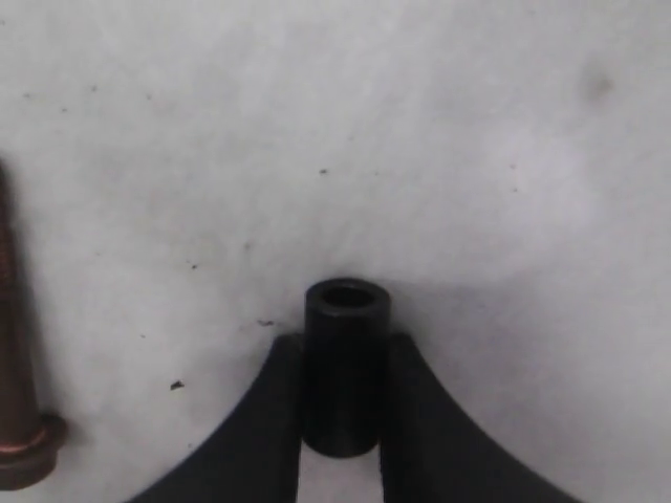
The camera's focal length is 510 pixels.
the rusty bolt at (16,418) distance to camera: 11 cm
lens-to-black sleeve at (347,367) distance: 10 cm
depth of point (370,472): 13 cm
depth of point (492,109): 10 cm
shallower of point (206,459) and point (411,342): point (206,459)
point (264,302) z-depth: 12 cm
